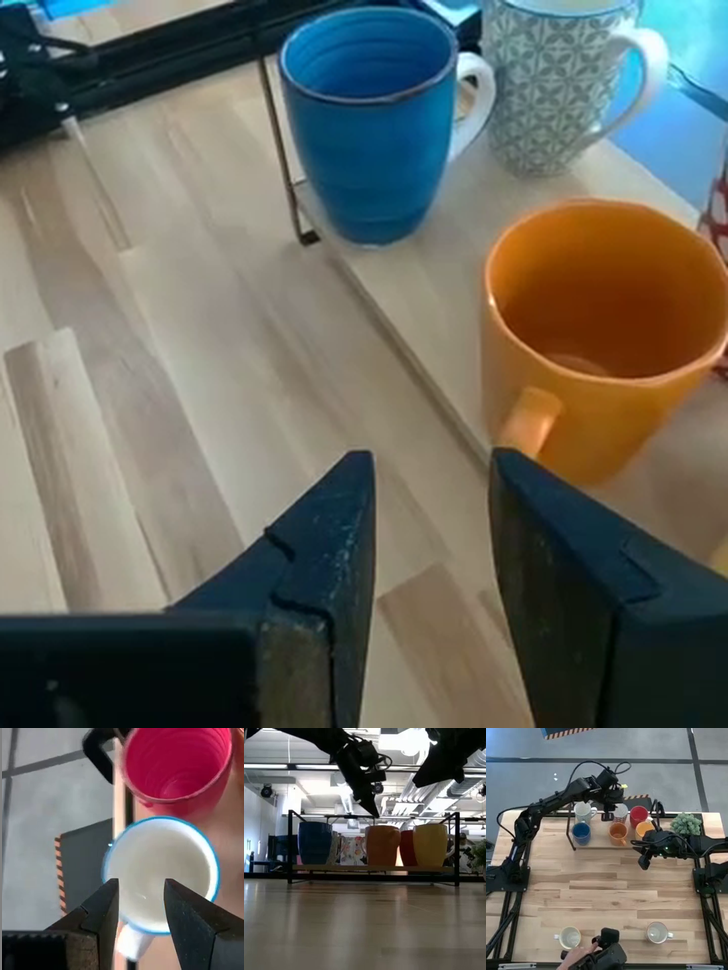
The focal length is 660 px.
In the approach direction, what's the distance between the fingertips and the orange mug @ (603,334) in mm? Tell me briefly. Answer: Close to 188 millimetres.
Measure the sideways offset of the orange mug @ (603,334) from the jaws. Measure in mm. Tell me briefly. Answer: 94 millimetres right or so.
